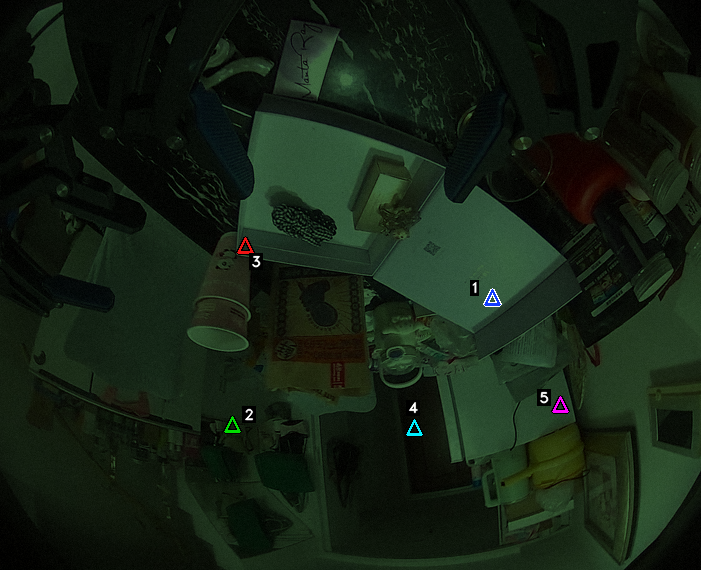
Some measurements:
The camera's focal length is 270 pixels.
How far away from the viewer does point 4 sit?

336.7 cm.

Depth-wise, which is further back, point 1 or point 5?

Point 5.

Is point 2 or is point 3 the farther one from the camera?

Point 2.

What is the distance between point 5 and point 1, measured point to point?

75.6 cm.

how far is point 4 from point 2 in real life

257.2 cm.

